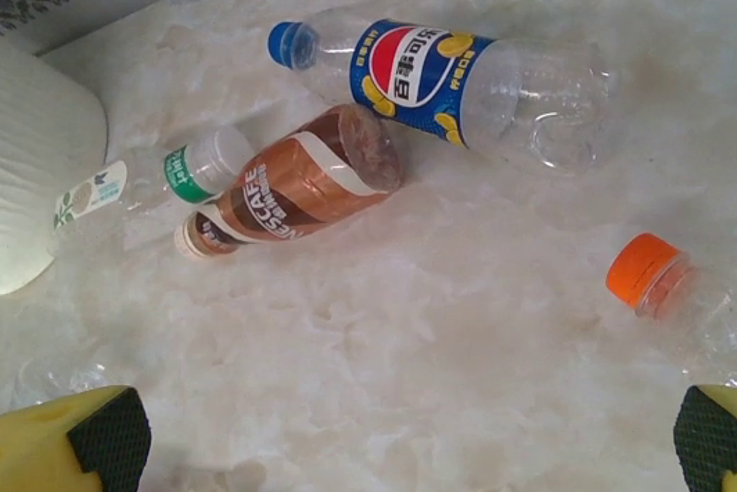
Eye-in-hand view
Which side of the blue-labelled bottle @ (525, 103), left or right, should a spoon go if it must sit between the blue-labelled bottle @ (525, 103) and the brown Nescafe bottle @ (331, 169) in the picture? Format: JSON
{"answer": "left"}

Which way must the camera pan, right or left, for the blue-labelled bottle @ (525, 103) to arrive at the middle of the frame? Format: JSON
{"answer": "right"}

